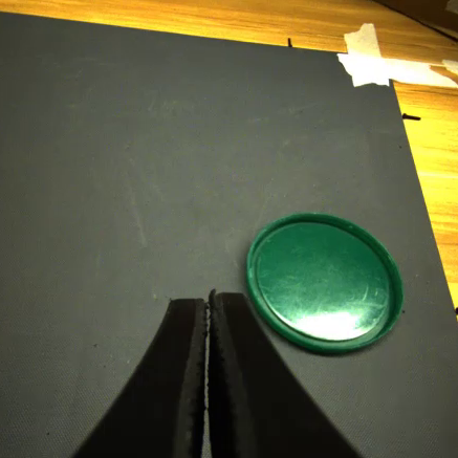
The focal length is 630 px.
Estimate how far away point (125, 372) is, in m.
0.27
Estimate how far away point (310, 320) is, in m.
0.29
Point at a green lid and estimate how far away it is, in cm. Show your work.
Location: (325, 277)
Edges: (246, 284), (401, 284)
Apparent size = 401 - 246 = 155 px
True size: about 7.2 cm
Depth = focal length * true size / apparent size = 630 * 7.2 / 155 = 29.3 cm
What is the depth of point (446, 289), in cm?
31.0
